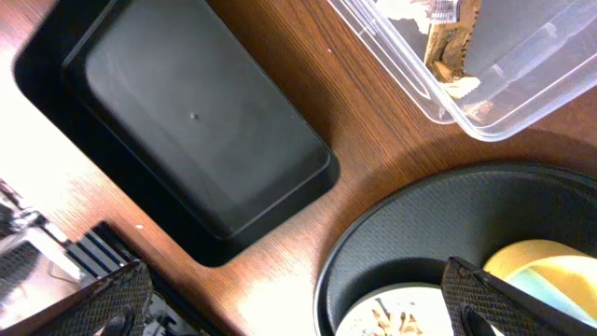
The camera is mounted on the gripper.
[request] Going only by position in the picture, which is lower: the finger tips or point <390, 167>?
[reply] the finger tips
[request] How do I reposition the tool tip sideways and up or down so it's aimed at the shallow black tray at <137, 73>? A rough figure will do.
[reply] 6 in to the left, 1 in up
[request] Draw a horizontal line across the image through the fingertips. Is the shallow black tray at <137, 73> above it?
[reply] yes
